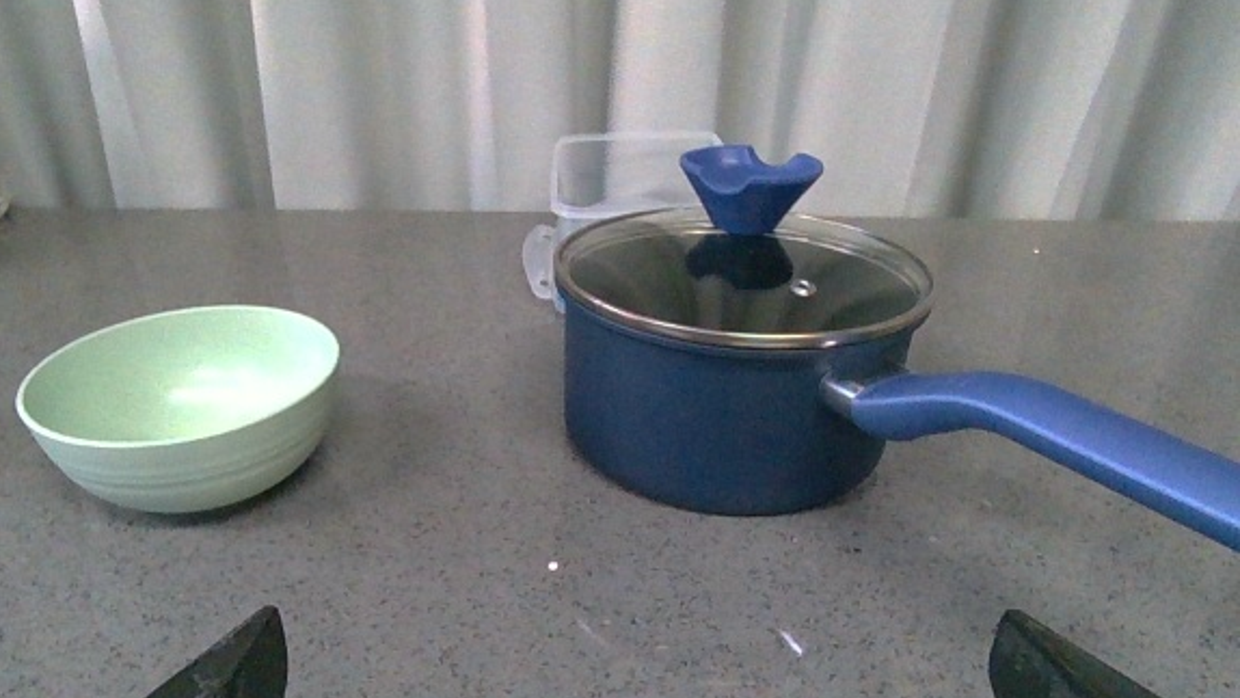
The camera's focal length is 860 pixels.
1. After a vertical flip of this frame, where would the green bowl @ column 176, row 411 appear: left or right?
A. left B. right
A.
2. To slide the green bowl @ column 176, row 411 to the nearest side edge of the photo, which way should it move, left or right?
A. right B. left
B.
